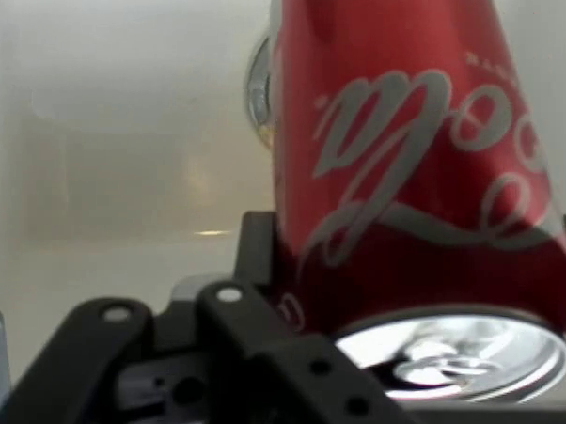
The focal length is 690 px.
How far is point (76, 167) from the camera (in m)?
0.41
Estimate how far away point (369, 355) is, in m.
0.14
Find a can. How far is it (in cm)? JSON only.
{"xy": [425, 258], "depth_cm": 13.2}
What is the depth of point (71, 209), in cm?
42.4
